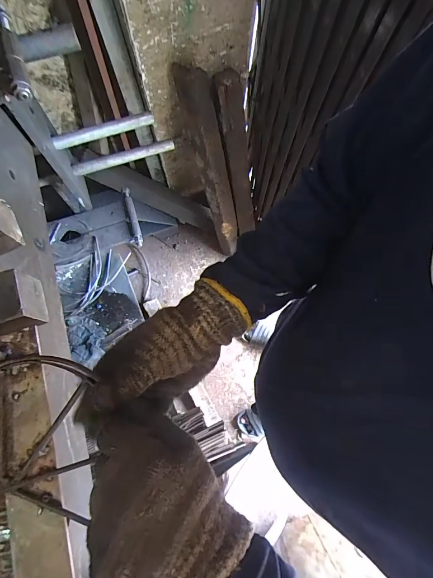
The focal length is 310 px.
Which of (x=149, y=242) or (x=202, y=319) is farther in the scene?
(x=149, y=242)

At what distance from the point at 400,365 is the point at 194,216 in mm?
1161

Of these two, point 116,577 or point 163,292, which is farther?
point 163,292

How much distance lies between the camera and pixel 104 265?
0.931 metres

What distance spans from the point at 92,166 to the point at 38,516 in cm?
69.6

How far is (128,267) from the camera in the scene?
133.0 cm

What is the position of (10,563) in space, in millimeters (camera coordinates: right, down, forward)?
(-188, 251, 285)

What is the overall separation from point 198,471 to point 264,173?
1.147m

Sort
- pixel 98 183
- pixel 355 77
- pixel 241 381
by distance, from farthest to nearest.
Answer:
pixel 241 381
pixel 98 183
pixel 355 77

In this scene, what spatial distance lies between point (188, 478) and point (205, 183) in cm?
98.3

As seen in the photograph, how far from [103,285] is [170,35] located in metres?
0.640

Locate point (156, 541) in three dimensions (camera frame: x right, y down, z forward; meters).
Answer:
(-0.041, 0.171, 0.212)

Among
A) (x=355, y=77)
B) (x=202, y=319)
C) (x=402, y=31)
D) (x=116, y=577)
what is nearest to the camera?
(x=116, y=577)

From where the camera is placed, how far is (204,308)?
0.998ft

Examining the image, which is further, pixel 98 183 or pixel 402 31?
pixel 98 183

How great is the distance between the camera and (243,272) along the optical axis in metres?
0.307

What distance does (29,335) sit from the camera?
0.321 metres

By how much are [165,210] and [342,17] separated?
0.837 metres

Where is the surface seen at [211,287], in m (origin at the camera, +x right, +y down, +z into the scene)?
(-0.005, -0.001, 0.309)

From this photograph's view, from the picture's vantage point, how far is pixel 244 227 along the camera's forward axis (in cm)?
129.5

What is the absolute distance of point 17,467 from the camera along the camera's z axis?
0.950 ft

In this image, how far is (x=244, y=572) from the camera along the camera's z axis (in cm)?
22.5

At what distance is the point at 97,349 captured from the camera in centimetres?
84.9
